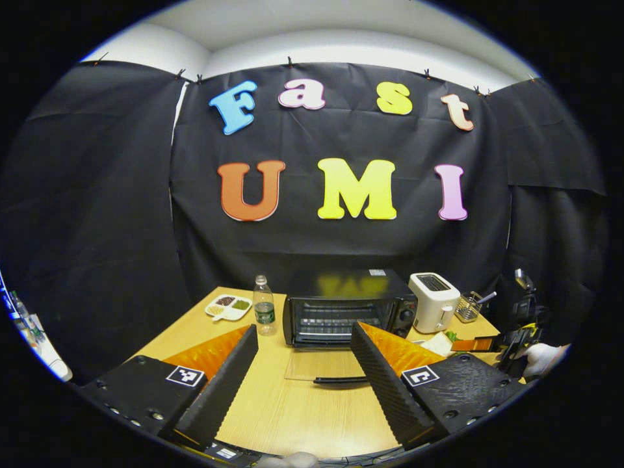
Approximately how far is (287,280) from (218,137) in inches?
31.34

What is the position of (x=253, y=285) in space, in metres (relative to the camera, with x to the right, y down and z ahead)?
(-0.263, 0.262, 0.876)

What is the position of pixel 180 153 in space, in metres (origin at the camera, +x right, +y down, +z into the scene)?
(-0.605, -0.433, 0.752)

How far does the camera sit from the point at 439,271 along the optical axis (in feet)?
2.700

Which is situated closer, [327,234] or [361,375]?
[361,375]

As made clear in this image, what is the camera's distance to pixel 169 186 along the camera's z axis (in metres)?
0.784

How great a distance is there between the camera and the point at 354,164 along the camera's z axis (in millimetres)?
797

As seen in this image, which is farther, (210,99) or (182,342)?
(210,99)

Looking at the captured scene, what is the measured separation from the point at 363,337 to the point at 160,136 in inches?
42.72

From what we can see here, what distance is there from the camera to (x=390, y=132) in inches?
30.00

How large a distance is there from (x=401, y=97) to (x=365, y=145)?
15.16 inches

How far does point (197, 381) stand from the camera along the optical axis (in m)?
0.056

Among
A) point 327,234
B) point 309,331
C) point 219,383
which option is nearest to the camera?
point 219,383

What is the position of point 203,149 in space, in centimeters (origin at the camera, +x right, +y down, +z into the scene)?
(-48.4, -44.0, 77.4)

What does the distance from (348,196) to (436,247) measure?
47.7 cm

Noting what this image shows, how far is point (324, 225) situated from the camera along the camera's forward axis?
2.717ft

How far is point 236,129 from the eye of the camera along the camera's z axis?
0.775 meters

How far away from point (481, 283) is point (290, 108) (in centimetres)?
131.0

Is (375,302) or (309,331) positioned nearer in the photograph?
(375,302)

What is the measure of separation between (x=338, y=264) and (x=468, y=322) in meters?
0.580

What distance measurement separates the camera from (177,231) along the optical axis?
0.822 meters

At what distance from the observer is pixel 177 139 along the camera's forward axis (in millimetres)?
737

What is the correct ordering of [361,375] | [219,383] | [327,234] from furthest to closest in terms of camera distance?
[327,234] > [361,375] > [219,383]
